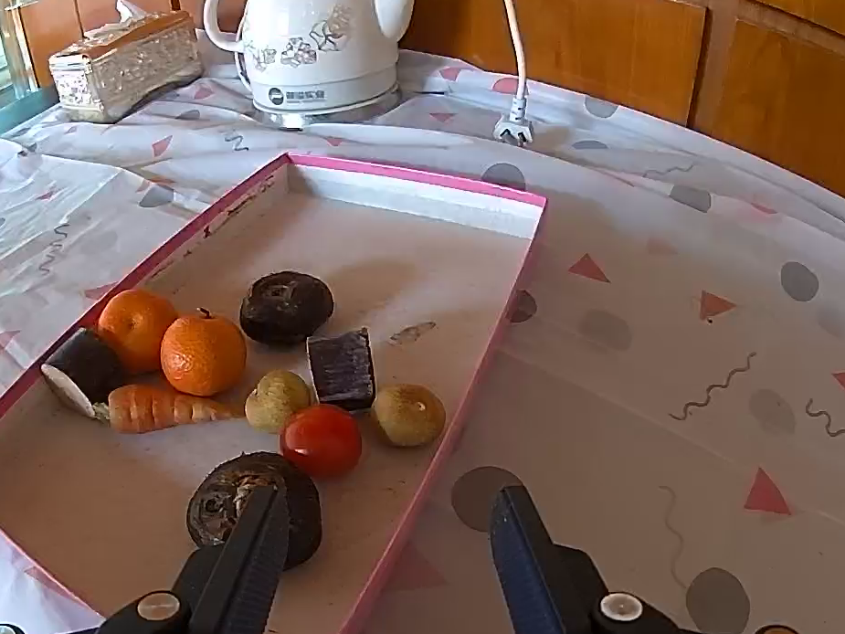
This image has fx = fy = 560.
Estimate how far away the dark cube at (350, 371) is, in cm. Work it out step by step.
Real size ≈ 2.4 cm
Edge pixels: (313, 377), (373, 368)
Size in the image = sqrt((373 - 313)^2 + (377 - 368)^2) = 61 px
Distance = focal length * real size / size in the image = 560 * 2.4 / 61 = 22.0 cm
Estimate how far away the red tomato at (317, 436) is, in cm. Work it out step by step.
Real size ≈ 3.1 cm
Edge pixels: (290, 417), (357, 464)
Size in the image = sqrt((357 - 290)^2 + (464 - 417)^2) = 82 px
Distance = focal length * real size / size in the image = 560 * 3.1 / 82 = 21.2 cm
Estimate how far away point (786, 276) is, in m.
0.309
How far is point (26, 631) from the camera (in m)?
0.172
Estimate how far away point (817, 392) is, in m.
0.249
